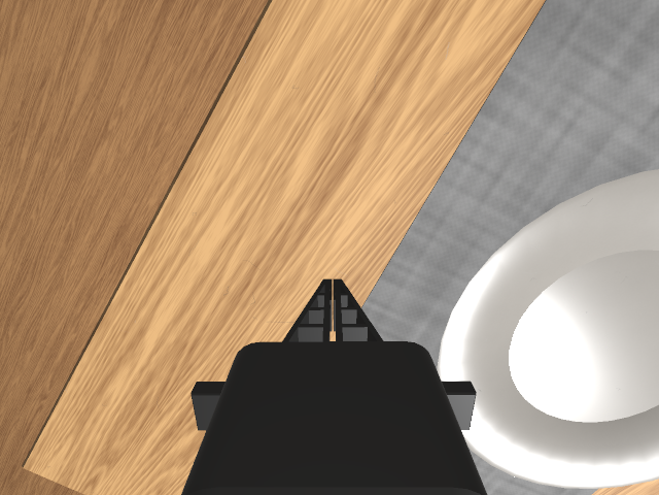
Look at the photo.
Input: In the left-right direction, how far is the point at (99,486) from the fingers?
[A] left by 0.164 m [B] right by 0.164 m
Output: [A]
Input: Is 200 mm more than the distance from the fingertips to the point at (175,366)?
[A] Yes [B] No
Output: [A]
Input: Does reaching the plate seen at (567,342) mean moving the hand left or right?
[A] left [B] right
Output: [B]
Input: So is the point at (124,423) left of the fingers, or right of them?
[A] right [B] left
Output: [B]
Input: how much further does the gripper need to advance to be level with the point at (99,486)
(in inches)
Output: 0.3 in.
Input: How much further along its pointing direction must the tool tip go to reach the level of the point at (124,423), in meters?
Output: 0.006 m.
